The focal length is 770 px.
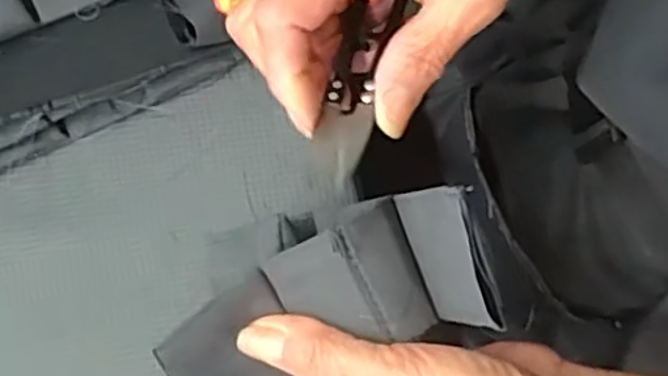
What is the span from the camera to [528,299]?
438mm

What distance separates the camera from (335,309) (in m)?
0.26

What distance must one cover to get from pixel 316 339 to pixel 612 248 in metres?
0.19

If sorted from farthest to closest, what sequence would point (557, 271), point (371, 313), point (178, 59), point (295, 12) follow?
point (557, 271) > point (178, 59) > point (371, 313) > point (295, 12)

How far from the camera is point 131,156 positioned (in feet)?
1.25

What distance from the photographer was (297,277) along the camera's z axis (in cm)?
26.3

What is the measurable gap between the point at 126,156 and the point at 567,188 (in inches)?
8.80

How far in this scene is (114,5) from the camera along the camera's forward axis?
1.146ft

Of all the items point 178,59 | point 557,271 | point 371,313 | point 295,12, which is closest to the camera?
point 295,12

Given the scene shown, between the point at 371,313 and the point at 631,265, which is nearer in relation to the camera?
the point at 371,313

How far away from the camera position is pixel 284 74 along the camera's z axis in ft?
0.79

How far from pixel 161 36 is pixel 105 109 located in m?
0.05

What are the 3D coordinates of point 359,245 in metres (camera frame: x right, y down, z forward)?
(0.008, 0.019, 0.257)

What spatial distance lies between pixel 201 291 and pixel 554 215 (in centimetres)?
18.5

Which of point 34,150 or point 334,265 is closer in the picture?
point 334,265

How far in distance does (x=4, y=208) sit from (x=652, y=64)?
298 mm

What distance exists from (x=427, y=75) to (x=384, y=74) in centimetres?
1.4

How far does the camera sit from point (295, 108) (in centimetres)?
24.7

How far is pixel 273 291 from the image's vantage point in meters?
0.27

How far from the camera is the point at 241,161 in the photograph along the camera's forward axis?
1.238 feet

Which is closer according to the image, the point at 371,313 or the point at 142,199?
the point at 371,313

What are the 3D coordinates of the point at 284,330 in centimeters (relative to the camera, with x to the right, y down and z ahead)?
(-1.7, 4.8, 26.0)

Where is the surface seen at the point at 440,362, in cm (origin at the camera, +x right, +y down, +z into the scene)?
(3.3, 5.5, 24.3)
